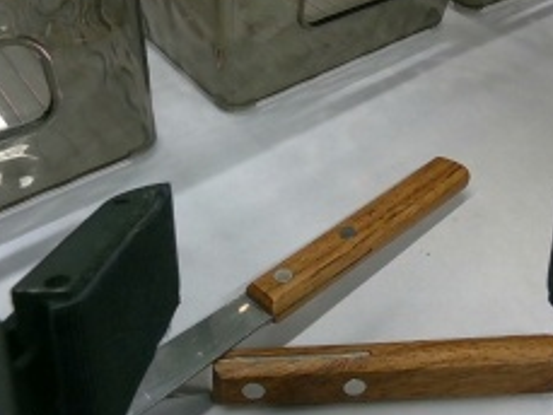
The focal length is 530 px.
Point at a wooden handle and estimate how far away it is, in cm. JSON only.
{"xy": [310, 269], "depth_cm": 15.7}
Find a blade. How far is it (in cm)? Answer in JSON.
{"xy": [204, 341], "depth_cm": 14.0}
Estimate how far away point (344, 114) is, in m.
0.23
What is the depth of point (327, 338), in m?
0.16
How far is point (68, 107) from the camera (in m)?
0.17
